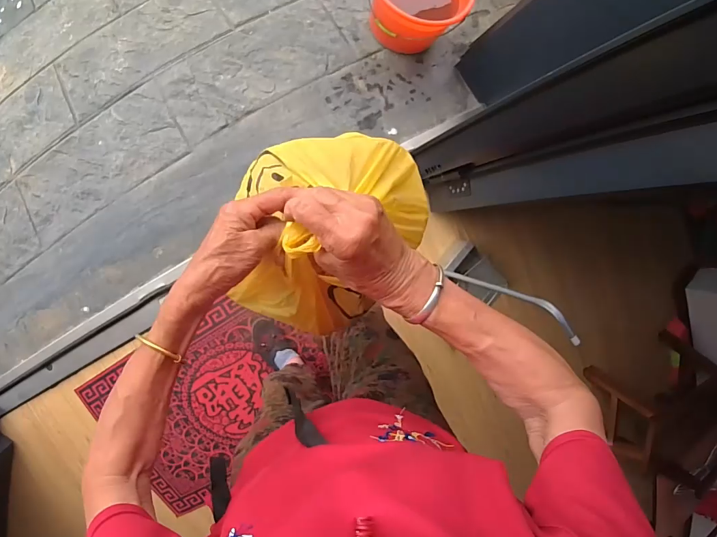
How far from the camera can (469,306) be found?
1.184 ft

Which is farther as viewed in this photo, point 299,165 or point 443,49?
point 443,49

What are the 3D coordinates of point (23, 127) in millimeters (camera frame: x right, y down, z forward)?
(-1140, -486, 1050)

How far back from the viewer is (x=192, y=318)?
1.129ft

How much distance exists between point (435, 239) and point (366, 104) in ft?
1.575

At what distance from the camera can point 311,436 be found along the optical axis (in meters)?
0.401

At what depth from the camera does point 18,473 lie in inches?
42.52

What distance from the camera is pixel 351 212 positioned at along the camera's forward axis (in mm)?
315

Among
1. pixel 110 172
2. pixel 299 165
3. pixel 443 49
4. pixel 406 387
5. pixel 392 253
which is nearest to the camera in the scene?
pixel 392 253

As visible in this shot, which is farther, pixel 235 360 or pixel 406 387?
pixel 235 360

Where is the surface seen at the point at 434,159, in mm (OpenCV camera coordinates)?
(193, -271, 1024)

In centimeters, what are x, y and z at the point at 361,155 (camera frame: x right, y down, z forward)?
(0.4, -12.0, 44.1)

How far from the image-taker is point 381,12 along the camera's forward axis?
1.046 meters

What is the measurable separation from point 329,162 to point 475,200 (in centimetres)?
70.7

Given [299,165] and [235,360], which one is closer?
[299,165]

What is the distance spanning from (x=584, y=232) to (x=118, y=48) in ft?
5.792

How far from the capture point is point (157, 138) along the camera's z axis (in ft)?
3.761

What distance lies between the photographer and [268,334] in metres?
1.197

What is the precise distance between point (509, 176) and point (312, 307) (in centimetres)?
62.5

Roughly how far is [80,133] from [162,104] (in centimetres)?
30.5

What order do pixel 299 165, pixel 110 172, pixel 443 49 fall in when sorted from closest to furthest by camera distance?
pixel 299 165 → pixel 110 172 → pixel 443 49

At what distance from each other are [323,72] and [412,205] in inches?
38.07

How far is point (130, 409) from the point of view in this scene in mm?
311
